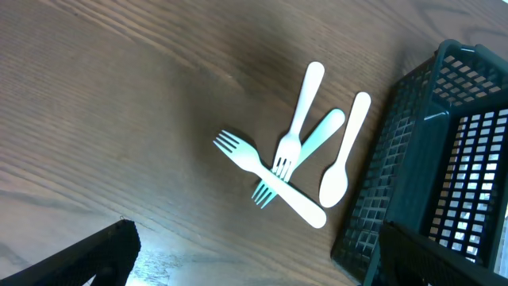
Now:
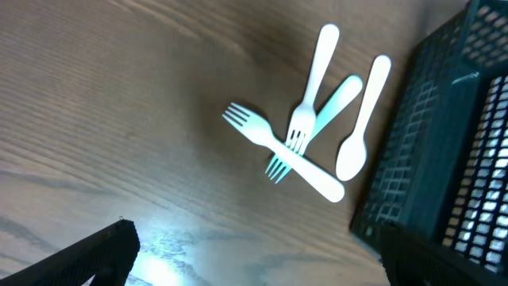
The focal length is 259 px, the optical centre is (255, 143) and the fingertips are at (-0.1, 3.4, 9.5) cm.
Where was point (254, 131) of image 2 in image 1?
[243, 157]
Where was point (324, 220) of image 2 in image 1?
[306, 246]
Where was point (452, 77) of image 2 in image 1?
[424, 114]
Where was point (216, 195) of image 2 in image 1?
[203, 218]
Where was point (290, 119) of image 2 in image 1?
[277, 147]
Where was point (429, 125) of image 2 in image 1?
[403, 158]
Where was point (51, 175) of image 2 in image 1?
[40, 193]
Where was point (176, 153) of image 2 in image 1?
[166, 176]
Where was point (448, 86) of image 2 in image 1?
[420, 122]
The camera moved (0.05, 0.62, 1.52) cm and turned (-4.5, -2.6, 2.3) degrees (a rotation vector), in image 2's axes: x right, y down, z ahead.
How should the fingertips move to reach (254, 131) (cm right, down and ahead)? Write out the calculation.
Match in image 1: (243, 157)
Lens distortion: small
Corrected for the turn = (243, 157) rotated by (4.5, 2.6, -2.3) degrees = (255, 137)
Disparity in y = 137 - 131 = 6 px, too small to triangulate
Depth ≈ 27.3 cm
Right of the camera = (x - centre x) * depth / focal length = (254 - 255) * 27.3 / 259 = -0.1 cm
Down from the camera = (y - centre y) * depth / focal length = (131 - 143) * 27.3 / 259 = -1.3 cm
From the fingertips = (right, down, depth) - fingertips = (-0.1, -1.3, 27.3) - (-0.1, 3.4, 9.5) = (0.0, -4.7, 17.8) cm
Would closing now pinch that exact spot? no
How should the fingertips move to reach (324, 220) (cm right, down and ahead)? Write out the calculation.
Match in image 1: (306, 246)
Lens distortion: small
Corrected for the turn = (306, 246) rotated by (4.5, 2.6, -2.3) degrees = (320, 222)
Disparity in x = 320 - 324 = -4 px, too small to triangulate
Depth ≈ 28.9 cm
Right of the camera = (x - centre x) * depth / focal length = (324 - 255) * 28.9 / 259 = 7.7 cm
Down from the camera = (y - centre y) * depth / focal length = (220 - 143) * 28.9 / 259 = 8.6 cm
From the fingertips = (right, down, depth) - fingertips = (7.7, 8.6, 28.9) - (-0.1, 3.4, 9.5) = (7.8, 5.2, 19.4) cm
Would closing now pinch that exact spot? no
